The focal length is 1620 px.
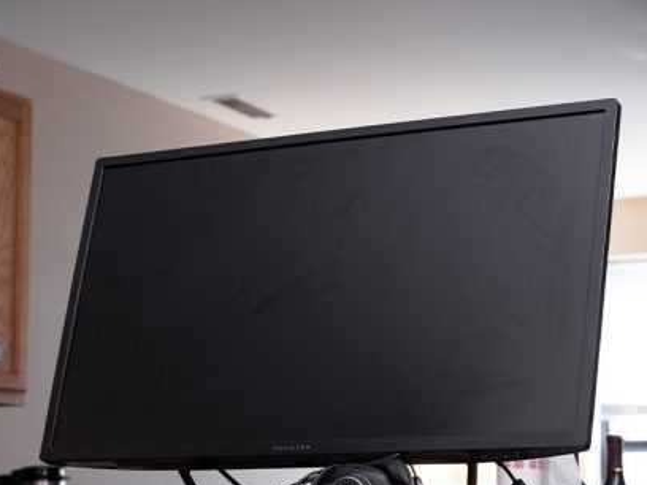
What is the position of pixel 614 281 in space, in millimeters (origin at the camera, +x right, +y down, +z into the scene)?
(1361, 184, 7662)

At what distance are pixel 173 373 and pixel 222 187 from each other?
0.66 feet

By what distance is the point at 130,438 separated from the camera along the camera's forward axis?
156 cm

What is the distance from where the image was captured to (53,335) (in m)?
5.41

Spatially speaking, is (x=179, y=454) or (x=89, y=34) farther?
(x=89, y=34)

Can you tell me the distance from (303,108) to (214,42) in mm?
865

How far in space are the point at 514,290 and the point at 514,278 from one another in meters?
0.01

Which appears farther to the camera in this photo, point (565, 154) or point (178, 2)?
point (178, 2)

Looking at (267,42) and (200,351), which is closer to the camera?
(200,351)

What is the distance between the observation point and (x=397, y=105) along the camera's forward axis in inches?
234

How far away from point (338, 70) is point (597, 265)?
4084 mm

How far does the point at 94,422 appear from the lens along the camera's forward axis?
158 cm

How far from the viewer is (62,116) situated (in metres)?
5.38

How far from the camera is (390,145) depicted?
5.20ft

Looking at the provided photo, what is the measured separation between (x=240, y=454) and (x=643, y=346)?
6.28 metres

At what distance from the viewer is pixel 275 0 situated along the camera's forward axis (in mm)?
4713

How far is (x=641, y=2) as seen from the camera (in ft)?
15.7

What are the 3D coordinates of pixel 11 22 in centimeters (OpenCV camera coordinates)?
(-95, -67, 491)

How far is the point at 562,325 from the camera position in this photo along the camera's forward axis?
1.40 m

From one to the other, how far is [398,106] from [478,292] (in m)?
4.54

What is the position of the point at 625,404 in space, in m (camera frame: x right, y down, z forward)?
(1.40, 0.75, 7.55)
